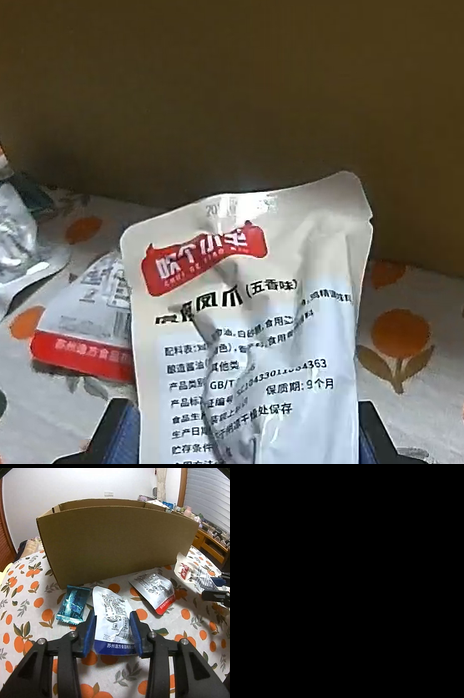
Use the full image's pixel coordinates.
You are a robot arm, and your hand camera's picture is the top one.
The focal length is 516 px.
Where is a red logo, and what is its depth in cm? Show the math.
Position in the image: (206, 258)
Opposite edges: (143, 275), (264, 234)
Size in pixels = sqrt((264 - 143)^2 + (275 - 234)^2) = 128 px
Actual size ≈ 3.7 cm
Distance = focal length * actual size / size in pixels = 516 * 3.7 / 128 = 14.9 cm
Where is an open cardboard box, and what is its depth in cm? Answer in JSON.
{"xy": [295, 101], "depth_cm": 16.2}
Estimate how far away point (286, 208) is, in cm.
14.9
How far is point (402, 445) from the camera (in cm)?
14.1
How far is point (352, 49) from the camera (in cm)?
13.7
